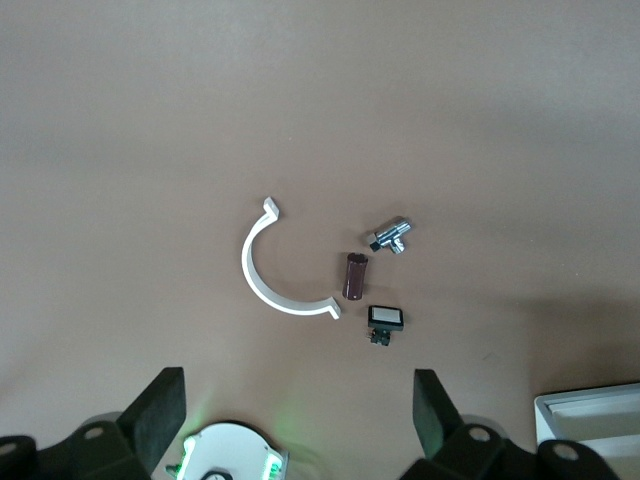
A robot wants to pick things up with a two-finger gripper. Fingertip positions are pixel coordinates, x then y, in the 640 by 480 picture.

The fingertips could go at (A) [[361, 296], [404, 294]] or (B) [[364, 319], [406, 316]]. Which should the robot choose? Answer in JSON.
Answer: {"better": "B", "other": "misses"}

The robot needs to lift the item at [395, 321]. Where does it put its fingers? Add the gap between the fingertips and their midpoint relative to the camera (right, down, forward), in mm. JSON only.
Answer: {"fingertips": [[363, 300], [406, 328]], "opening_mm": 81, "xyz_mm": [91, 104, 573]}

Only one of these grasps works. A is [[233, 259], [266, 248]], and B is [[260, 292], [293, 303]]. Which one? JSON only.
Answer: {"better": "A", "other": "too_narrow"}

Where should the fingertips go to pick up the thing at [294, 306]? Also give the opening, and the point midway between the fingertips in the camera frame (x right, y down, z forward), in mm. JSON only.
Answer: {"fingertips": [[234, 269], [265, 254]], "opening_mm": 55, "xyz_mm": [-106, 26, 559]}

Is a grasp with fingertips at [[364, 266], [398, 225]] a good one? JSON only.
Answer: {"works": false, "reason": "finger_hits_object"}

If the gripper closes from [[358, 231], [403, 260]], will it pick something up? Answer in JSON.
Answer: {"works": true}

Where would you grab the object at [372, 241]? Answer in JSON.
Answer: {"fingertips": [[381, 221], [404, 253]]}

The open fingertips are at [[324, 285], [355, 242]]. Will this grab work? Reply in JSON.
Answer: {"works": false, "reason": "slips"}

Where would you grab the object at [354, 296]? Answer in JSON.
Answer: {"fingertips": [[338, 272], [371, 276]]}

